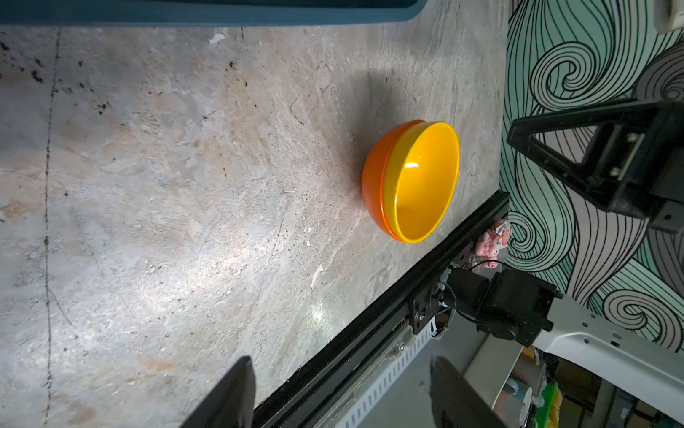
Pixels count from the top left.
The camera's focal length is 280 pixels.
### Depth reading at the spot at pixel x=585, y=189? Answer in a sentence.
The distance from the camera to the spot at pixel x=585, y=189 is 19.5 centimetres.

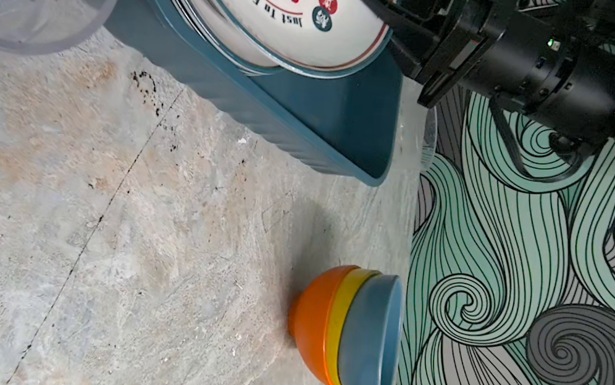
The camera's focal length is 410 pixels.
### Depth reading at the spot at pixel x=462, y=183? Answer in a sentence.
The distance from the camera to the spot at pixel x=462, y=183 is 86.6 centimetres.

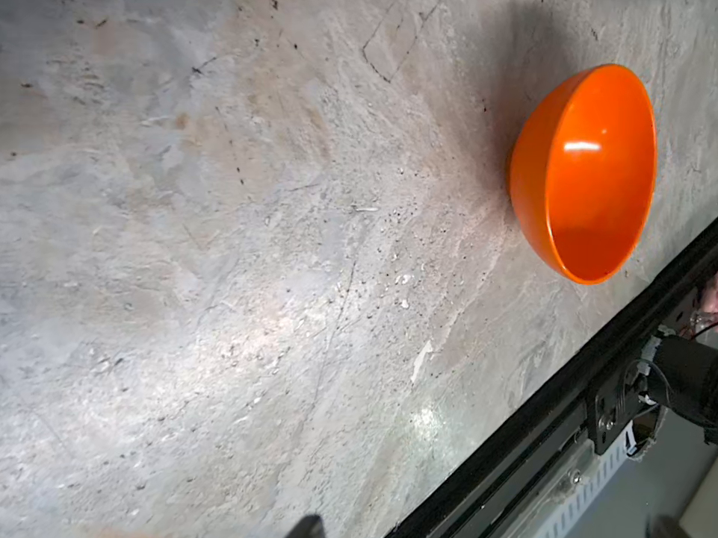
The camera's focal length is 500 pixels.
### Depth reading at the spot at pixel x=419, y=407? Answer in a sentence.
The distance from the camera to the spot at pixel x=419, y=407 is 28.8 centimetres.

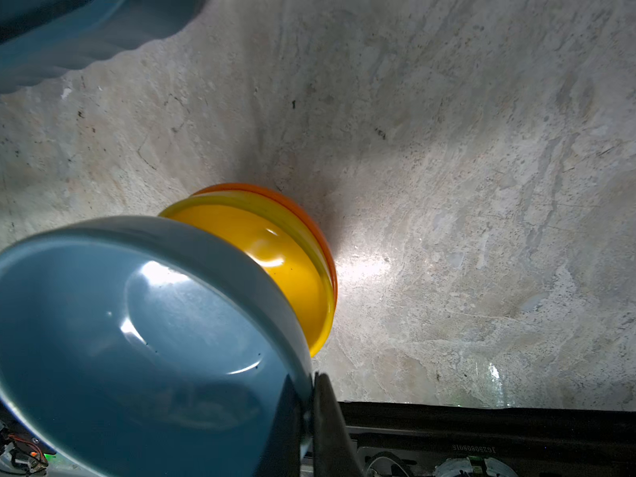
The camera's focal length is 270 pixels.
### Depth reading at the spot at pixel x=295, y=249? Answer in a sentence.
The distance from the camera to the spot at pixel x=295, y=249 is 13.5 centimetres.

